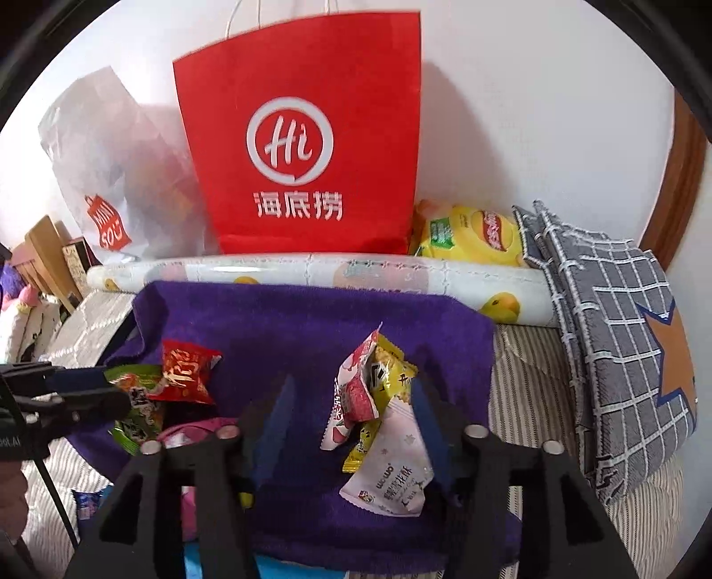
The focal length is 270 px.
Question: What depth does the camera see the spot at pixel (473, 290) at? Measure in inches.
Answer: The depth is 9.0 in.

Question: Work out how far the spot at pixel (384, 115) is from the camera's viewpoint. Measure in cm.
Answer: That's 17.0 cm.

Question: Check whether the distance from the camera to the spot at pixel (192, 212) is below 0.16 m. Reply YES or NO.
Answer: NO.

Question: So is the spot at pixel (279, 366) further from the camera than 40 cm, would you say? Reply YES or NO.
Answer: NO.

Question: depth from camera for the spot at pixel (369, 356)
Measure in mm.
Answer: Approximately 157 mm.

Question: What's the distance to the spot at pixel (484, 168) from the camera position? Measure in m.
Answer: About 0.284 m.

